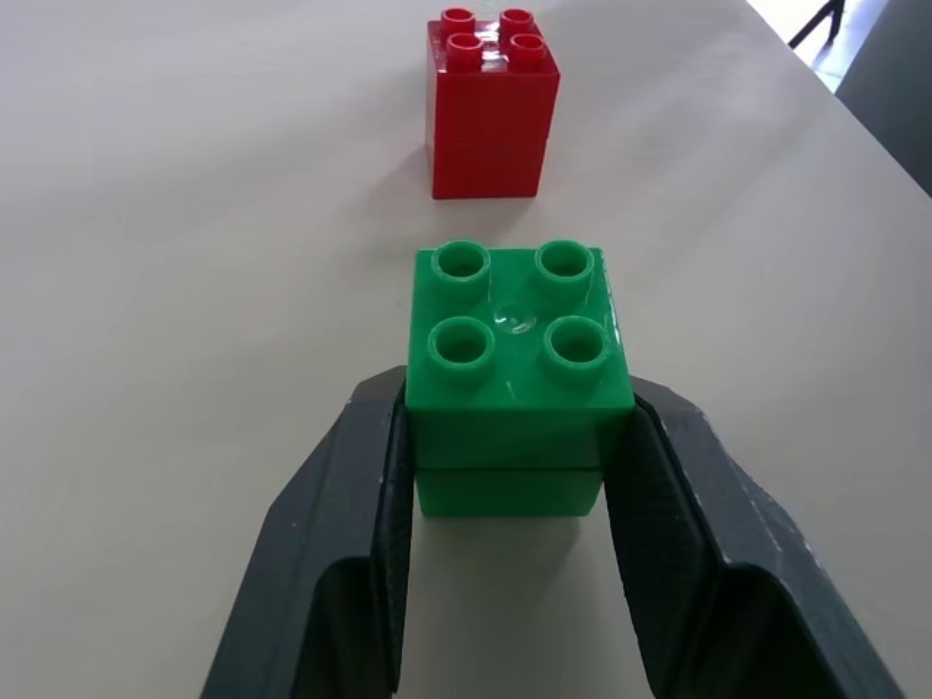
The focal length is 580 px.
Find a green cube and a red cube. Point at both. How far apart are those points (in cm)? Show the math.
Green cube: pixel (513, 373), depth ≈ 7.7 cm
Red cube: pixel (492, 105), depth ≈ 14.2 cm
Gap across the image ≈ 6.4 cm
Depth gap = 14.2 − 7.7 = 6.5 cm
Distance = √(gap across the image² + depth gap²) = √(6.4² + 6.5²) = 9.1 cm
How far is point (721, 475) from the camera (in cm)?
6.4
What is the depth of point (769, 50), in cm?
21.8
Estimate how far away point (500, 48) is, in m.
0.15
